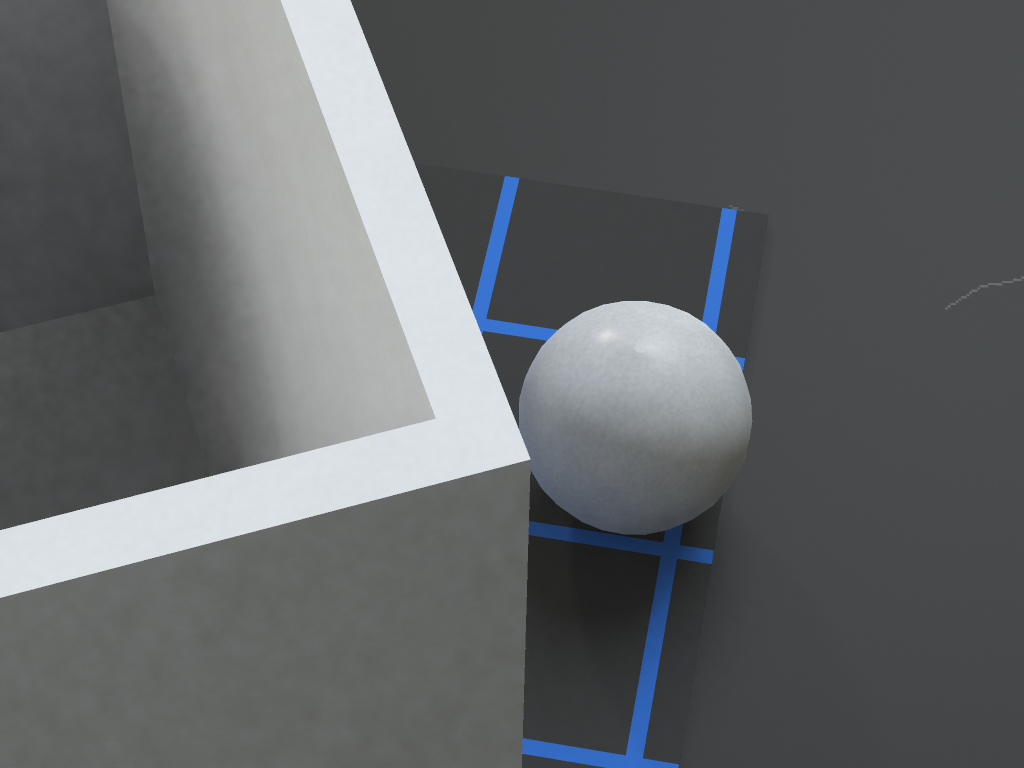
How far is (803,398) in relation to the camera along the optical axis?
1.565ft

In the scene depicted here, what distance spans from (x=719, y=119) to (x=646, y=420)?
0.353 feet

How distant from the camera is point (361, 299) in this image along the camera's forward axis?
22.6cm

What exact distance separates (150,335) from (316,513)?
28.5 centimetres

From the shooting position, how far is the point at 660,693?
439 millimetres

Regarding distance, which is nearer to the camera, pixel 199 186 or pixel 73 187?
pixel 199 186

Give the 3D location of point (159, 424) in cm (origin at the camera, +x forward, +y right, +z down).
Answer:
(46.6, -6.3, 0.7)

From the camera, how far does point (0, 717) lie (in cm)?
20.6

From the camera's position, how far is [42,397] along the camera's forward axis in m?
0.469

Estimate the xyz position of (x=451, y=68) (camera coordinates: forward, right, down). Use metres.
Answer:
(0.524, -0.012, -0.063)

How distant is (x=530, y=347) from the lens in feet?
1.578

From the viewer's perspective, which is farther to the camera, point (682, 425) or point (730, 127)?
point (730, 127)

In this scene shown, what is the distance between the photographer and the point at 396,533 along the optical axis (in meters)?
0.203

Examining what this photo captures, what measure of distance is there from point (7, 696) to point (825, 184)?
0.325 m

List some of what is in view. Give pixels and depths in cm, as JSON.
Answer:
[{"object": "ball", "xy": [635, 417], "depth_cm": 42.8}]

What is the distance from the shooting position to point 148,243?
0.466m

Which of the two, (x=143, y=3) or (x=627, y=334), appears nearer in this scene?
(x=143, y=3)

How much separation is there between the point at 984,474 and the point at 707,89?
102 millimetres
